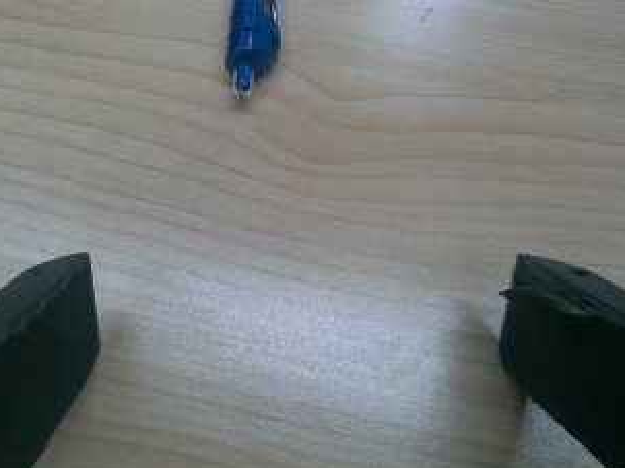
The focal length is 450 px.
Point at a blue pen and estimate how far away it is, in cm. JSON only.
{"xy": [254, 34], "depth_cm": 13.3}
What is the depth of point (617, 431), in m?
0.065
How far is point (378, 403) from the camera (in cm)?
9.5
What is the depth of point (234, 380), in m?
0.097
